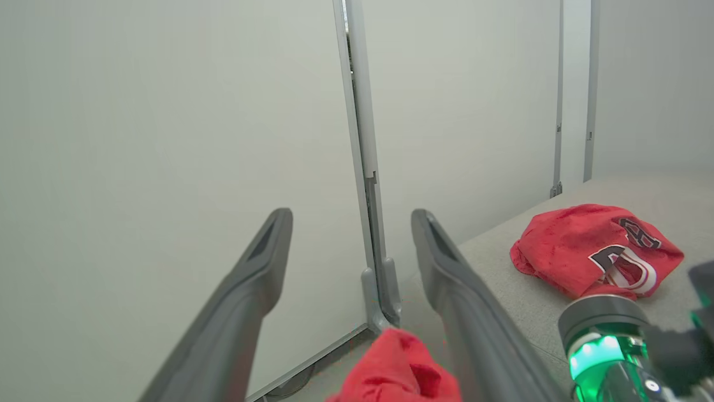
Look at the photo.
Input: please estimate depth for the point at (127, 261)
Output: The z-distance from the camera to the point at (127, 261) is 535 millimetres.
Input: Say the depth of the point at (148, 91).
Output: Seen from the camera, the point at (148, 91) lies at a depth of 513 millimetres.
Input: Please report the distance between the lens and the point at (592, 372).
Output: From the lens, the point at (592, 372) is about 134 millimetres away.
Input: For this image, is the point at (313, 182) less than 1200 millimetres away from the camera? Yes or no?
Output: Yes
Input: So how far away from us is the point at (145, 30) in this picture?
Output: In camera coordinates, the point at (145, 30) has a depth of 493 millimetres.
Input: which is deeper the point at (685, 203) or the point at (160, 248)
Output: Ranking the point at (685, 203) and the point at (160, 248) by depth, the farther comes out as the point at (685, 203).
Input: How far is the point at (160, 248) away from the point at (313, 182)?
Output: Measured point to point, the point at (160, 248) and the point at (313, 182) are 330 millimetres apart.
